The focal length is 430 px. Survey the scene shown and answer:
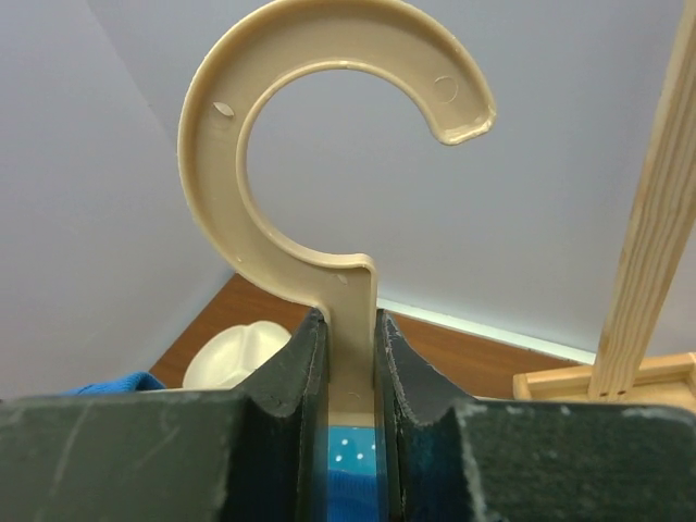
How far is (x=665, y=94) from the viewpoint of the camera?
0.30m

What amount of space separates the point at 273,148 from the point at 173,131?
0.806 feet

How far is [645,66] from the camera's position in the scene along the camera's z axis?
0.37 meters

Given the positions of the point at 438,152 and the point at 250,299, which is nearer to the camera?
the point at 438,152

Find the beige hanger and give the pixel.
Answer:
[213, 150]

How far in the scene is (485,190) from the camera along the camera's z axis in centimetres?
55.2

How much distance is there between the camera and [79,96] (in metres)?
0.68

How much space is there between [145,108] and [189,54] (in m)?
0.19

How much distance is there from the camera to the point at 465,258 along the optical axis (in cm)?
65.6

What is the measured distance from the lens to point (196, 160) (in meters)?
0.10

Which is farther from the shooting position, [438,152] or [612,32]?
[438,152]

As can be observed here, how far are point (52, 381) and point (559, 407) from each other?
904 mm

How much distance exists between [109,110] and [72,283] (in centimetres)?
30.2

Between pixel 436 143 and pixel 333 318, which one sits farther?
pixel 436 143

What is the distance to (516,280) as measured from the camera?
63.6cm

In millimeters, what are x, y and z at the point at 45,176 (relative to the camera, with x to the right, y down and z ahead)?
(-487, -142, 661)

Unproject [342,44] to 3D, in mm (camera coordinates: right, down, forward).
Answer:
(-3, -51, 97)

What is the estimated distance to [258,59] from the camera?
98 mm
